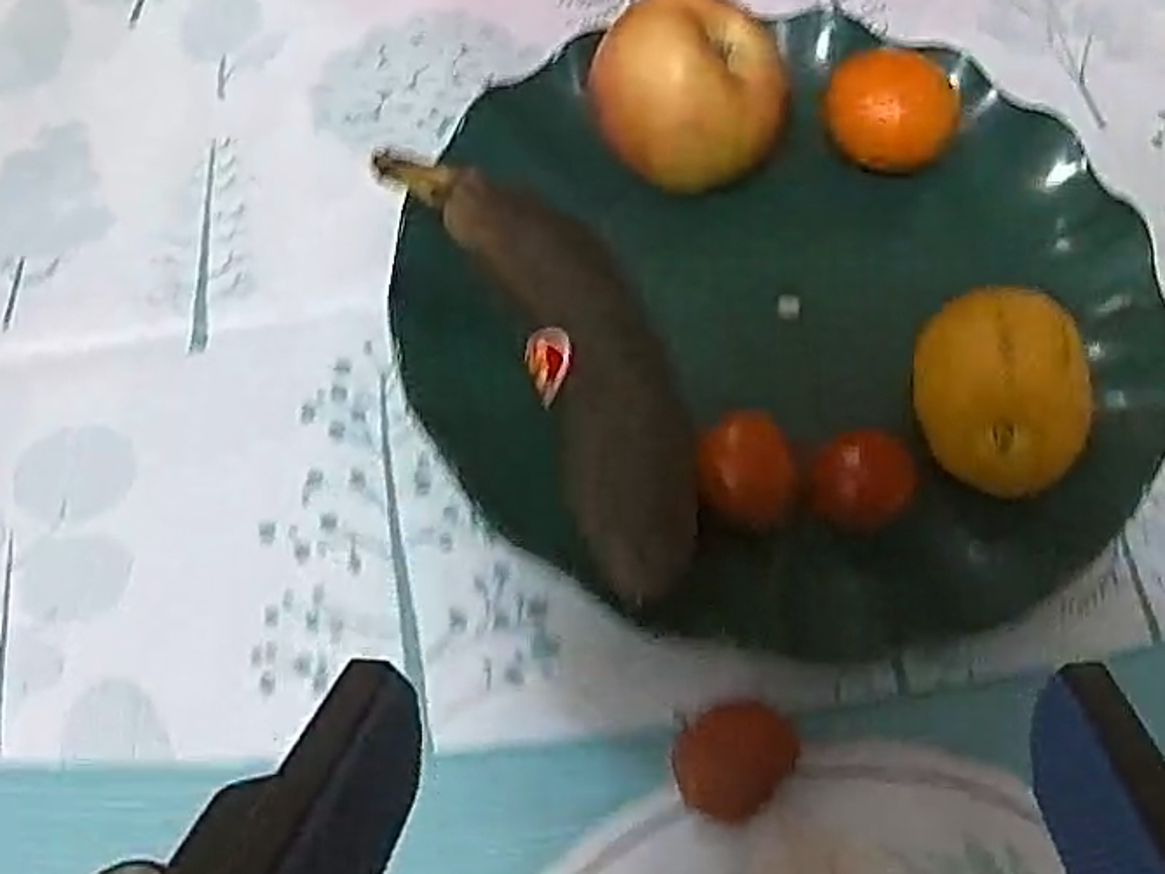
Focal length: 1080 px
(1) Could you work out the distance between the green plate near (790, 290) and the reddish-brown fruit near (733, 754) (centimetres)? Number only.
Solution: 15.1
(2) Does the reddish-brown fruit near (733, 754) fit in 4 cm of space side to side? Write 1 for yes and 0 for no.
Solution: 1
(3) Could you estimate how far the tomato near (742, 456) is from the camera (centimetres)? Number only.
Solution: 28.0
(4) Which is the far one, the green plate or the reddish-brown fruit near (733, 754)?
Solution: green plate
